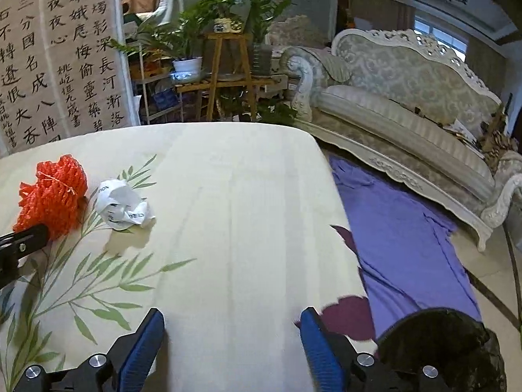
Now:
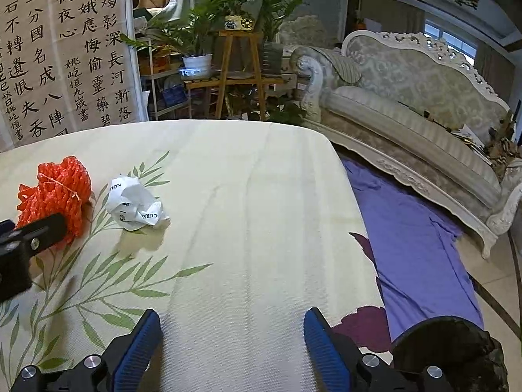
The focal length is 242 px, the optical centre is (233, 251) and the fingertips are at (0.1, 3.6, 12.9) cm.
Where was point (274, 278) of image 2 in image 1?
[257, 271]
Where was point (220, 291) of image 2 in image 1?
[204, 284]
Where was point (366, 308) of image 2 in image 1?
[349, 298]
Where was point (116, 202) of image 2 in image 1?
[104, 203]
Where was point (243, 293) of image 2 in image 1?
[225, 286]
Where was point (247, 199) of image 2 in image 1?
[231, 198]
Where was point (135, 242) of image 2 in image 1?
[123, 241]
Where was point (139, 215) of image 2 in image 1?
[126, 215]
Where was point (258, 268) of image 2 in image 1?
[241, 262]
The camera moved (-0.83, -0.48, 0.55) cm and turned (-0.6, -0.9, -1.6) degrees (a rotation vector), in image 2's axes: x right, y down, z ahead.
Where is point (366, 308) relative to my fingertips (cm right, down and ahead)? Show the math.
Same point in image 1: (349, 298)
Lens distortion: too large to triangulate
Depth ≈ 12.2 cm
Right of the camera ≈ 7.8 cm
Down from the camera ≈ 3.3 cm
From the fingertips = (right, down, depth) - fingertips = (7.8, 3.3, 12.2) - (0.1, 3.6, 12.9) = (7.7, -0.3, -0.7) cm
Between the fingers? no
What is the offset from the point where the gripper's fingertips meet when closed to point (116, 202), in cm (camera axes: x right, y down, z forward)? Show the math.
Same point in image 1: (104, 203)
Lens distortion: too large to triangulate
Depth ≈ 14.1 cm
Right of the camera ≈ -7.5 cm
Down from the camera ≈ -3.2 cm
From the fingertips = (right, down, depth) - fingertips = (-7.5, -3.2, 14.1) - (0.1, 3.6, 12.9) = (-7.6, -6.8, 1.2) cm
Between the fingers? no
